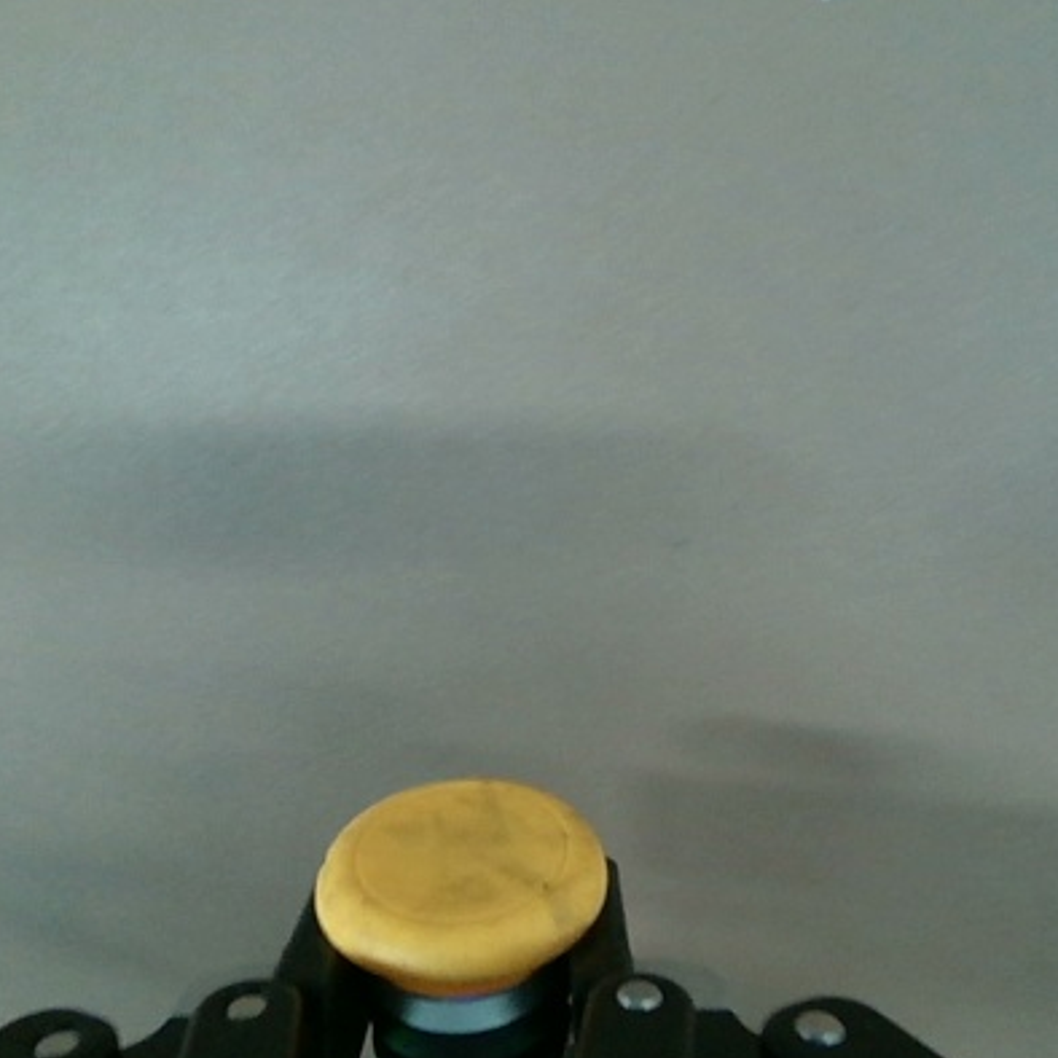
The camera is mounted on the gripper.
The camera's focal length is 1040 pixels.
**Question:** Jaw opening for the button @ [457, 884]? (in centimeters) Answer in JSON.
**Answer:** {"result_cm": 3.9}

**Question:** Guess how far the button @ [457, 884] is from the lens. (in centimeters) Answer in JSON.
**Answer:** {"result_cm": 13.8}

